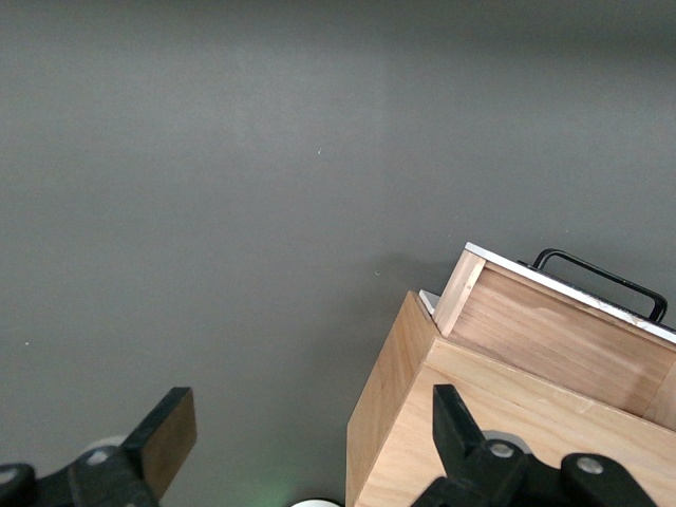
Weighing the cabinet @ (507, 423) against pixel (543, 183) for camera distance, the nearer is the cabinet @ (507, 423).
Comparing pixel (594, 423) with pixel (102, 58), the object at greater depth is pixel (102, 58).
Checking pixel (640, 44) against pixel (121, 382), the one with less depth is pixel (640, 44).
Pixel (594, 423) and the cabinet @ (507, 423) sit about 0.10 m from each other.
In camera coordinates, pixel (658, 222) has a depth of 0.62 m.
